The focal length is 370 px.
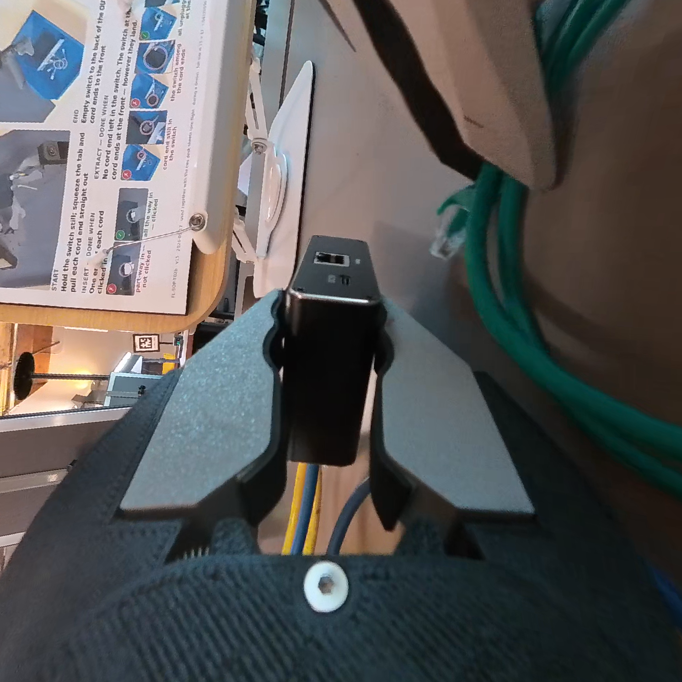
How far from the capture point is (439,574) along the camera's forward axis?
0.053 metres

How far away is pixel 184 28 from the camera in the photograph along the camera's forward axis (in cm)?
27.2

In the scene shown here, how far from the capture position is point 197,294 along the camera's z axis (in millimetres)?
265

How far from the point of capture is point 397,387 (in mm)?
89

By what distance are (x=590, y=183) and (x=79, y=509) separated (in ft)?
0.473

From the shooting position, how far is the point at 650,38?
95mm

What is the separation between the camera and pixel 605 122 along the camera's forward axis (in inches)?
4.08

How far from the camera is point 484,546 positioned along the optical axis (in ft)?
0.196

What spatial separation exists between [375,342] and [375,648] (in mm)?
75

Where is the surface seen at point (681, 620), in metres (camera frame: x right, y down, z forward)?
(0.070, 0.057, 0.080)

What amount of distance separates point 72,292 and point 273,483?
0.280 meters

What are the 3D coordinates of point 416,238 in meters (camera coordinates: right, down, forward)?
(0.036, -0.050, 0.179)

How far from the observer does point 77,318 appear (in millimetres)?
272

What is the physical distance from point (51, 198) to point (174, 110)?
0.118 metres

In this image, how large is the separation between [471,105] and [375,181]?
134 mm

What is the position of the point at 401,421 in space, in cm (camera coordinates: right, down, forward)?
(1.3, 1.7, 8.0)

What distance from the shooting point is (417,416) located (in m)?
0.082
